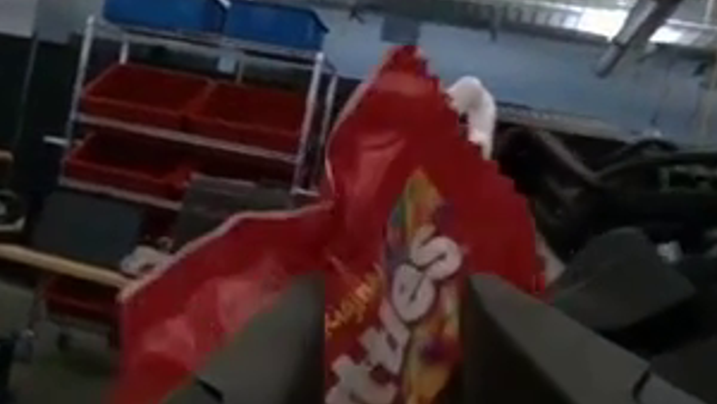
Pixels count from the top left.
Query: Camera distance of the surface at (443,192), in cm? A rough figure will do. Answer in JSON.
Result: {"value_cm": 13}
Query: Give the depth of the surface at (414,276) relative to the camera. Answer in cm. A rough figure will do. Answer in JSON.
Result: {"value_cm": 13}
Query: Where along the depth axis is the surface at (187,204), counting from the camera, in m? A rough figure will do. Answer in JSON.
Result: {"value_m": 3.24}
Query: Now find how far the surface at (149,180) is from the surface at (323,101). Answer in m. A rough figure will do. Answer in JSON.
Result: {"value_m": 0.89}
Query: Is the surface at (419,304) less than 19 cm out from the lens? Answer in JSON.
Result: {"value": true}
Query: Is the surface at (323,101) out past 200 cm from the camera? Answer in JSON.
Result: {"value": true}
